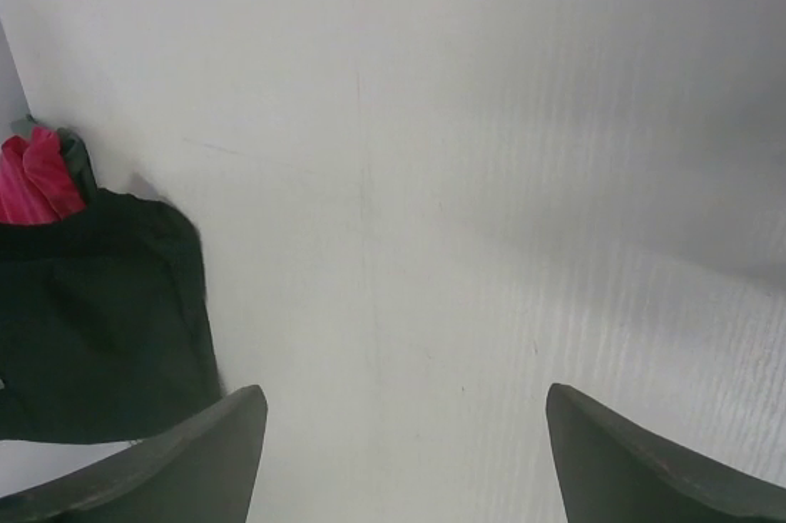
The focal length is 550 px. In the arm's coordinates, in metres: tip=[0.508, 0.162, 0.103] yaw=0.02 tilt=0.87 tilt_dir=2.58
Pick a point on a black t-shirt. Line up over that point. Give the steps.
Black t-shirt: at (80, 309)
Where the gripper would land: (581, 297)
Offset right in the image: about -0.371 m
Offset up in the image: about -0.091 m
Image right, in the arm's axes = (cos(yaw), sin(yaw)) = (cos(0.02), sin(0.02)) = (1.000, 0.020)
Image up, in the arm's axes = (-sin(yaw), cos(yaw)) = (-0.020, 1.000)
Move = offset right * image right + offset up * image up = -0.371 * (1.000, 0.020) + (-0.091) * (-0.020, 1.000) = (-0.369, -0.098) m
Goal = tip + move = (0.508, 0.162) + (-0.369, -0.098) = (0.139, 0.064) m
Distance to move = sqrt((-0.369)^2 + (-0.098)^2) = 0.382 m
Already lined up (within 0.02 m)? 0.382 >= 0.02, so no
